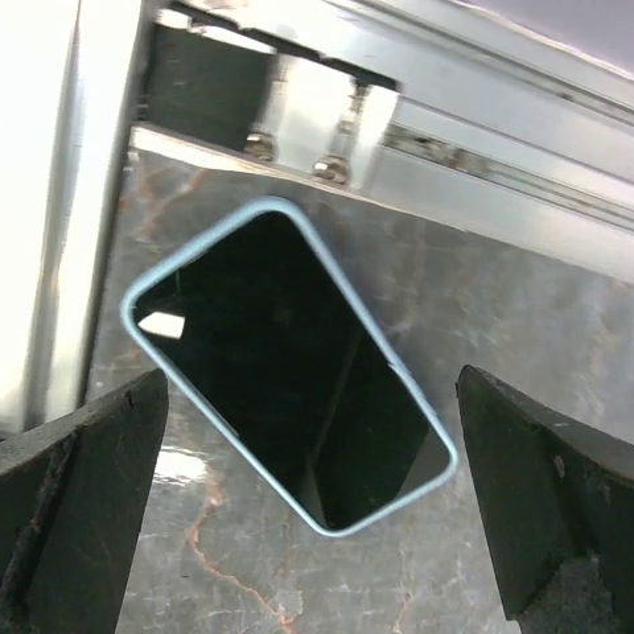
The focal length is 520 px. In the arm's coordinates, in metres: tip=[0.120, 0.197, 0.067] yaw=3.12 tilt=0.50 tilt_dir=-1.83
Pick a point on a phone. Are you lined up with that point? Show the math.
Phone: at (250, 317)
Going straight down, the gripper lands at: (296, 319)
Gap right in the image ≈ -0.017 m
Gap up in the image ≈ 0.002 m
Image right, in the arm's axes = (cos(yaw), sin(yaw)) = (cos(3.12), sin(3.12)) = (-1.000, 0.022)
Image up, in the arm's axes = (-sin(yaw), cos(yaw)) = (-0.022, -1.000)
Move = gap right × image right + gap up × image up = -0.017 × (-1.000, 0.022) + 0.002 × (-0.022, -1.000) = (0.017, -0.002) m
Target = tip + move = (0.120, 0.197) + (0.017, -0.002) = (0.137, 0.195) m
Distance to move = √(0.017² + (-0.002)²) = 0.017 m
Lined up (within 0.02 m)? 0.017 < 0.02, so yes
